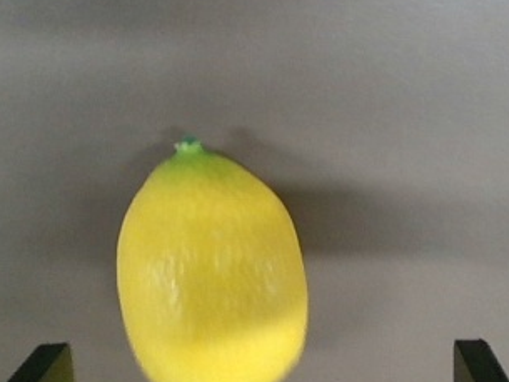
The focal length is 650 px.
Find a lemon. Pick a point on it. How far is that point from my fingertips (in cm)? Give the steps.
Where the fingertips would meet: at (265, 349), depth ≈ 16.4 cm
Lemon: at (212, 286), depth ≈ 19.1 cm
Forward = object depth - fingertip depth = 19.1 - 16.4 = 2.7 cm
Right of the fingertips ≈ -1.7 cm
Down from the fingertips ≈ -0.9 cm
Straight-line distance = sqrt(forward^2 + right^2 + down^2) = sqrt(2.7^2 + (-1.7)^2 + (-0.9)^2) = 3.3 cm
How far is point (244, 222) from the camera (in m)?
0.200
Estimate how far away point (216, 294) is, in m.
0.191
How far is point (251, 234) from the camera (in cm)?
19.9
